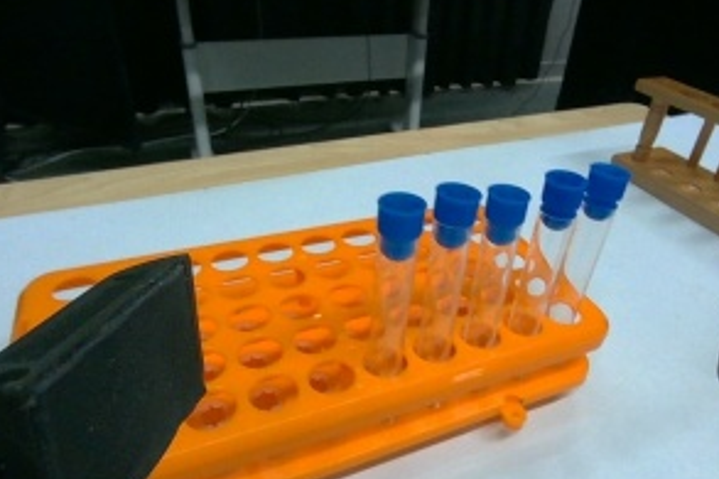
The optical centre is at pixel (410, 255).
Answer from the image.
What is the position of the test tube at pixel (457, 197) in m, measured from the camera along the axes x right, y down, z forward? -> (0.016, -0.020, 0.184)
